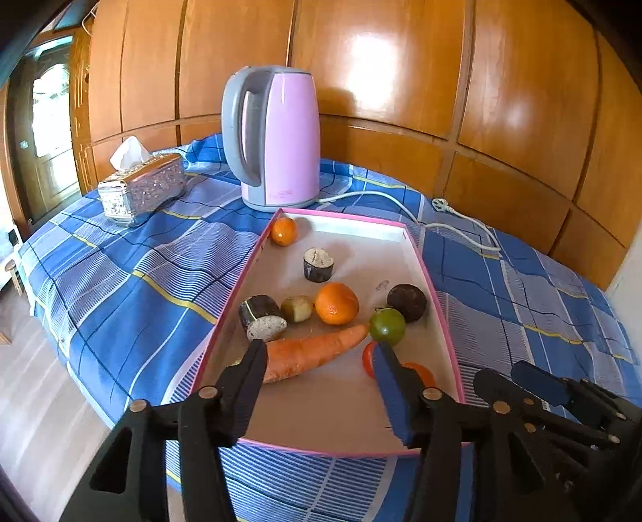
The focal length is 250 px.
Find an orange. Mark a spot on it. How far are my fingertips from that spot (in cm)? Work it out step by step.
Where the fingertips would meet: at (318, 343), depth: about 13.1 cm
Orange: at (335, 303), depth: about 20.7 cm
Forward = object depth - fingertip depth = 20.7 - 13.1 = 7.6 cm
Right of the fingertips: about 1.5 cm
Down from the fingertips: about -1.4 cm
Total distance = sqrt(forward^2 + right^2 + down^2) = sqrt(7.6^2 + 1.5^2 + (-1.4)^2) = 7.9 cm
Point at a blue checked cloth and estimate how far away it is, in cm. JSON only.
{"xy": [128, 303], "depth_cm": 21.3}
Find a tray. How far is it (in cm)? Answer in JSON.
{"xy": [328, 410], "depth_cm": 16.1}
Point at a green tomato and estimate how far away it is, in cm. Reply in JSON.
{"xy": [386, 323], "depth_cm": 19.6}
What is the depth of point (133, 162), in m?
0.338
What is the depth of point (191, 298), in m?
0.225
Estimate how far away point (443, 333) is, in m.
0.193
